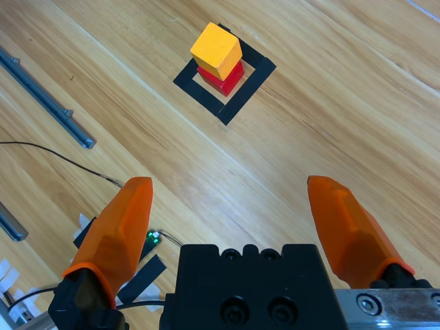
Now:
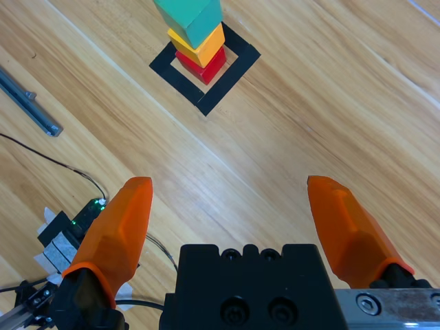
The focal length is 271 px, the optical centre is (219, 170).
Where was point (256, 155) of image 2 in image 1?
[275, 161]
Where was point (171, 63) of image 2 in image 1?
[193, 78]
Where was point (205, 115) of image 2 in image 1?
[226, 124]
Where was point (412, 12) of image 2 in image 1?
[423, 19]
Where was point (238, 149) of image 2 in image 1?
[258, 155]
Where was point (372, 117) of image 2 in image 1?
[388, 120]
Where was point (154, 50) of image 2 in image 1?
[177, 67]
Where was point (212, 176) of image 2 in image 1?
[234, 181]
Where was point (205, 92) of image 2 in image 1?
[225, 103]
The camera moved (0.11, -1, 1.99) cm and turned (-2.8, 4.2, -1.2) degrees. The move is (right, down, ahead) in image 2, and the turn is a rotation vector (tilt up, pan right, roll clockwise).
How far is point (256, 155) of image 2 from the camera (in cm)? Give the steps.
Same point in image 1: (275, 161)
Lens distortion: small
With the camera's turn undone = (275, 161) rotated by (2.8, -4.2, 1.2) degrees = (255, 149)
Disparity in y = 149 - 155 = -6 px, too small to triangulate
Depth ≈ 33.5 cm
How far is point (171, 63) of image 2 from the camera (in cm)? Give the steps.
Same point in image 1: (193, 78)
Lens distortion: small
With the camera's turn undone = (193, 78) rotated by (2.8, -4.2, 1.2) degrees = (174, 61)
Disparity in x = 174 - 171 = 3 px, too small to triangulate
Depth ≈ 34.7 cm
